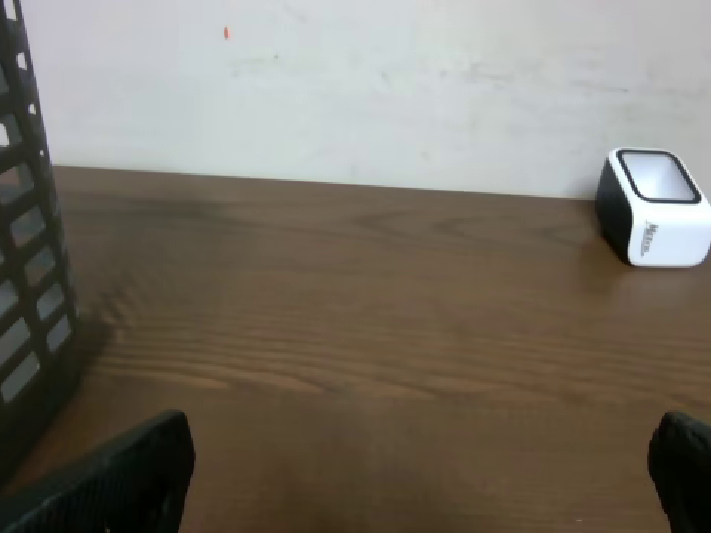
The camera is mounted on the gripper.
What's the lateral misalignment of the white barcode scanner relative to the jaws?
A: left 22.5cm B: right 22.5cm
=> B
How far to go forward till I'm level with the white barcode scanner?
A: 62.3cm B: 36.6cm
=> B
